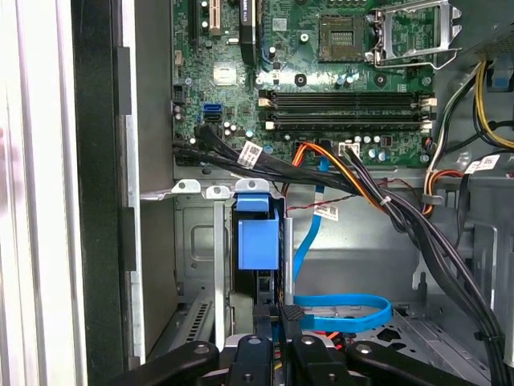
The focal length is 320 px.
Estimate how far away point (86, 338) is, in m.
0.15
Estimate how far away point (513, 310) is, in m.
0.17
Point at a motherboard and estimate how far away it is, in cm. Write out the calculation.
Location: (281, 74)
Endpoints: (173, 83), (431, 83)
Size in pixels = 431 - 173 = 258 px
Physical size ≈ 24.3 cm
Distance = focal length × physical size / size in pixels = 320 × 24.3 / 258 = 30.1 cm
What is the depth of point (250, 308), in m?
0.17
